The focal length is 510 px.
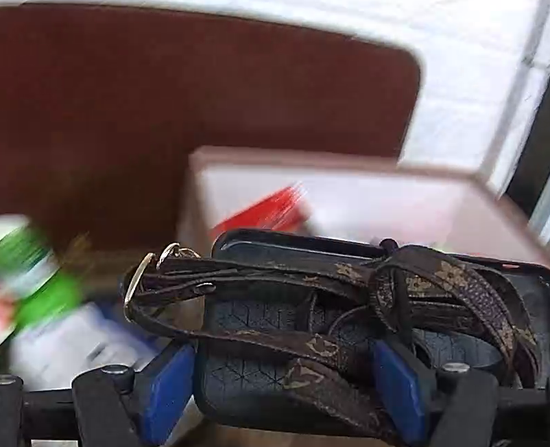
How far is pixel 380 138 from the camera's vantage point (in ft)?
1.635

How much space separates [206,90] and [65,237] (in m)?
0.178

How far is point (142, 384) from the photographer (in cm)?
10.3

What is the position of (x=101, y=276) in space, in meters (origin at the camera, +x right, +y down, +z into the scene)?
(-0.154, 0.047, 0.433)

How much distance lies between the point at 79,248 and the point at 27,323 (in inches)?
4.42

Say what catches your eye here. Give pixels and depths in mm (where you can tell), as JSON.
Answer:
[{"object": "brown monogram strap", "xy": [333, 363]}, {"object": "pink container", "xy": [519, 226], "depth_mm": 449}, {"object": "black phone case", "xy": [381, 307]}]

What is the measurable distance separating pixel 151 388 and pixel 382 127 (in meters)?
0.429

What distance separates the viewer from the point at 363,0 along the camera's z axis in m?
0.459

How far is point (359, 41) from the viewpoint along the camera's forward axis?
0.429 meters

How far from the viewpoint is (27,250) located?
33.0cm

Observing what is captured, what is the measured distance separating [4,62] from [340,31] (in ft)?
0.913

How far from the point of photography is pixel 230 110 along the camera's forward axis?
0.422 m

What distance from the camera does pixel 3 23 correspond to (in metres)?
0.312

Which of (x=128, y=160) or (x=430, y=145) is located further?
(x=430, y=145)

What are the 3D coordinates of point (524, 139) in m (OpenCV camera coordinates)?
(0.344, -0.116, 0.639)

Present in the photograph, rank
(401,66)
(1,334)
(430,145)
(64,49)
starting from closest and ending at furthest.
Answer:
(1,334)
(64,49)
(401,66)
(430,145)

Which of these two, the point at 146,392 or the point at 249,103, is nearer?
the point at 146,392

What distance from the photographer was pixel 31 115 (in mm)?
357
